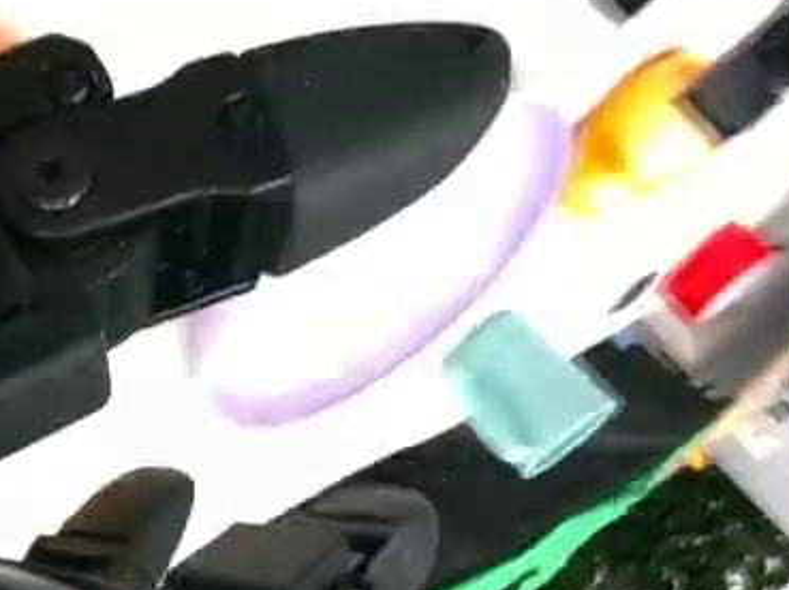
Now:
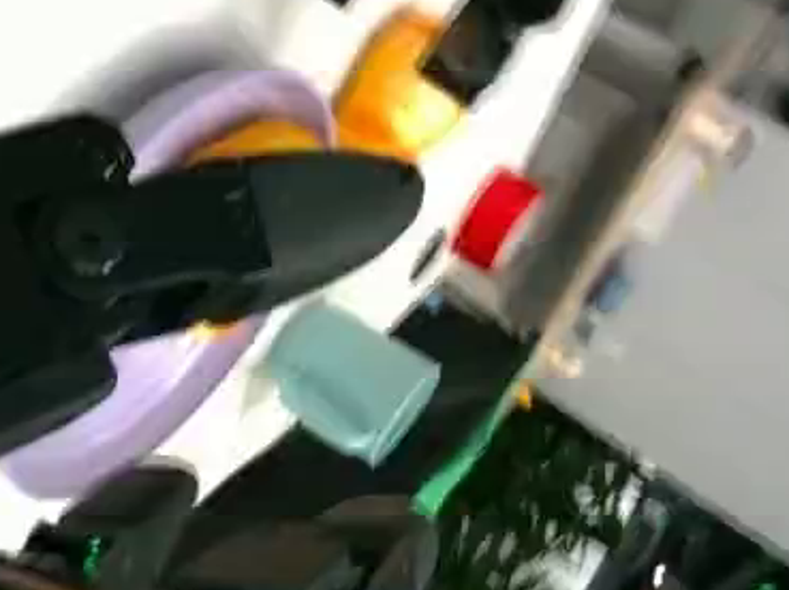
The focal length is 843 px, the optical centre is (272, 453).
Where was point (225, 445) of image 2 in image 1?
[389, 427]
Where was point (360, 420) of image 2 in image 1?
[527, 431]
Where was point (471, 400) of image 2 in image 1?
[637, 449]
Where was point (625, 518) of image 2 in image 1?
out of view
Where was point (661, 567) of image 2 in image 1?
out of view
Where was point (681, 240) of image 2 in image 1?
out of view
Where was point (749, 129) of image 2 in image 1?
out of view
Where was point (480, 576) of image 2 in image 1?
out of view
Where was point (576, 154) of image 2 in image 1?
out of view
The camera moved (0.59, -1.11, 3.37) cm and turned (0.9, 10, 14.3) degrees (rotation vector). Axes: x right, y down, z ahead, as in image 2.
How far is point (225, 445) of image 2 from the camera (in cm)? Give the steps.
Same point in image 1: (389, 427)
Lens distortion: small
Without the rotation = (389, 427) rotated by (-0.9, -10, -14.3) degrees = (234, 431)
Disparity in y = 431 - 445 = -14 px
Pixels from centre = 431 - 453 = -22 px
Depth = (focal length · move down - pixels from centre · move ahead) / disparity = (843 · (-1.11) - (-22) · 3.37) / (-14) = (-935.73 - (-74.14)) / (-14) = -861.59 / (-14) = 61.5 cm
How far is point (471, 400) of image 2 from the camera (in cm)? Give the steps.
Same point in image 1: (637, 449)
Lens distortion: small
Without the rotation = (637, 449) rotated by (-0.9, -10, -14.3) degrees = (464, 395)
Disparity in x = 464 - 471 = -7 px, too small to triangulate
Estimated depth ≈ 115.8 cm
